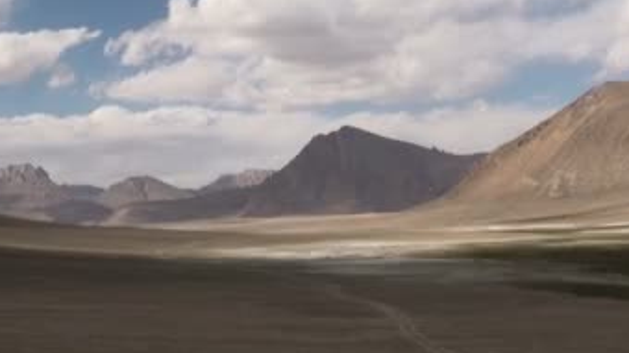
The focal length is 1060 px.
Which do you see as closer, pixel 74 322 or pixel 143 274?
pixel 74 322

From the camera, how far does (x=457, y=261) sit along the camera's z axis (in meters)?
74.0

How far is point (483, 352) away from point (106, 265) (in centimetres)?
4984

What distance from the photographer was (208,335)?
31.8 metres

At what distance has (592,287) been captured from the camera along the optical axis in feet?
164

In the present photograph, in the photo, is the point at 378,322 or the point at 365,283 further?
the point at 365,283

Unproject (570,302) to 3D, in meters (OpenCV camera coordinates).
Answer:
(10.25, 5.03, 43.36)

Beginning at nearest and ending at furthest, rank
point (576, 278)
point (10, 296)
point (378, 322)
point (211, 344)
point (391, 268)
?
point (211, 344)
point (378, 322)
point (10, 296)
point (576, 278)
point (391, 268)

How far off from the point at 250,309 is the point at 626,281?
20.5 metres

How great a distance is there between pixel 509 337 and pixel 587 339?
2258 millimetres

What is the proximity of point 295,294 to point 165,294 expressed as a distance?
19.6ft

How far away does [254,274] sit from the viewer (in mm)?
66155

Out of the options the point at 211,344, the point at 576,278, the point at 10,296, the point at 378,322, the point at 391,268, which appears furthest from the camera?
the point at 391,268

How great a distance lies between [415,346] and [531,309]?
11659 millimetres

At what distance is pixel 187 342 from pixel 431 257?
5238 cm

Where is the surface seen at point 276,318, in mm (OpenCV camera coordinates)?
(-1355, 5047, 37883)

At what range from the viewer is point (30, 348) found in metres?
26.1

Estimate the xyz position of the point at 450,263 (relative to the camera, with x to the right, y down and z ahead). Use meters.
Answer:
(9.11, 5.83, 72.18)

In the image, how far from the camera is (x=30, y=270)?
64769 millimetres

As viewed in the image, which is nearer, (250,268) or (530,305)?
(530,305)

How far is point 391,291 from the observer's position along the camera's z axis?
51248 mm

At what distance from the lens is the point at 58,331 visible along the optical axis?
30.7m

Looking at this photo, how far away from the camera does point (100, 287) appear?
52917mm
